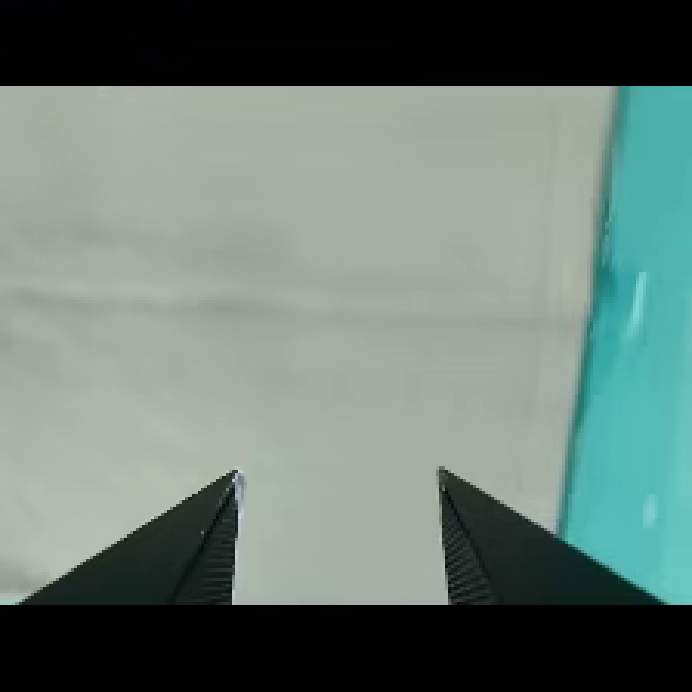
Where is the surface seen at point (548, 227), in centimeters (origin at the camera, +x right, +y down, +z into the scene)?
(11.1, -7.0, 31.6)

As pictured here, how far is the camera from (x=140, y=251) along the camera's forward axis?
0.377 m

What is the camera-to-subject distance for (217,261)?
366 millimetres

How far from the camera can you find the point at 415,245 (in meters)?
0.336

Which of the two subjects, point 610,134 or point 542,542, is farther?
point 610,134

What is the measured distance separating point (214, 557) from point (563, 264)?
24.0cm

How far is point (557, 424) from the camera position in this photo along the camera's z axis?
34.0 centimetres

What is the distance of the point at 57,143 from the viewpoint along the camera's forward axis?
37.4 centimetres

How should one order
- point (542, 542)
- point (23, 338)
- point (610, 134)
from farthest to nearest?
point (23, 338) > point (610, 134) > point (542, 542)

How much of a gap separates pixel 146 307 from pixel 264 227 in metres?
0.081

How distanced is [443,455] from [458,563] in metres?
0.219

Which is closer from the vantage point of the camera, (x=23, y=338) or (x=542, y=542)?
(x=542, y=542)

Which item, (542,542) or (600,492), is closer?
(542,542)

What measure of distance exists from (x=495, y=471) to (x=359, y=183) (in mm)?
156

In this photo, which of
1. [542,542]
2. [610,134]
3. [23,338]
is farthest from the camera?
[23,338]

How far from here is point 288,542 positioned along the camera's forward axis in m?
0.399

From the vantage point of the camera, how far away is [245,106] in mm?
341

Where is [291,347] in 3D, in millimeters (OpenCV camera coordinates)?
(-4, -19, 366)

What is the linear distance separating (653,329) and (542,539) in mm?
231

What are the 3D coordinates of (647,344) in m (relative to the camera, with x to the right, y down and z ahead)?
(0.156, -0.018, 0.320)

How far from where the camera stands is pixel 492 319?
336 millimetres

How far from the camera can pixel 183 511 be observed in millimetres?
141

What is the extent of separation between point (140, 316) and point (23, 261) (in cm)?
7.6
